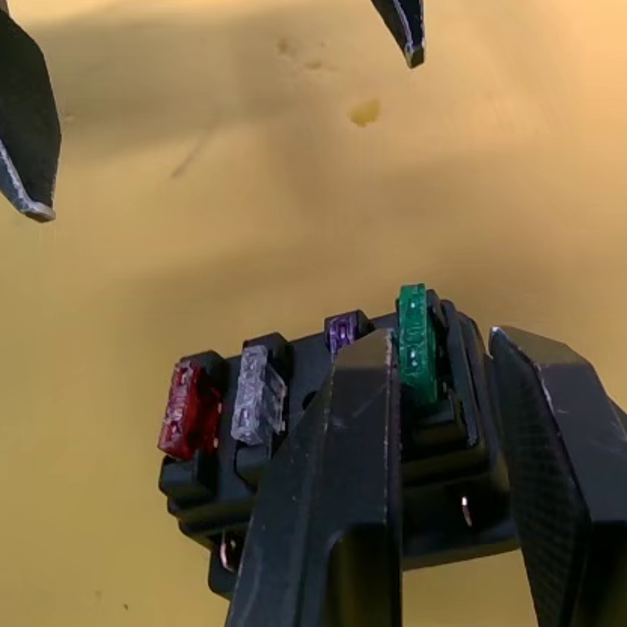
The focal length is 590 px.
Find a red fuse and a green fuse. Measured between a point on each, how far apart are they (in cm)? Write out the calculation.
Red fuse: pixel (193, 404), depth: about 11.5 cm
Green fuse: pixel (418, 347), depth: about 10.5 cm
Difference in the image plane: about 4.5 cm
Depth difference = 11.5 - 10.5 = 1.0 cm
Distance = sqrt(difference in the image plane^2 + depth difference^2) = sqrt(4.5^2 + 1.0^2) = 4.6 cm
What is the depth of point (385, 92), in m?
0.203
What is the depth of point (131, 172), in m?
0.195
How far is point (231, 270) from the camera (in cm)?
16.9
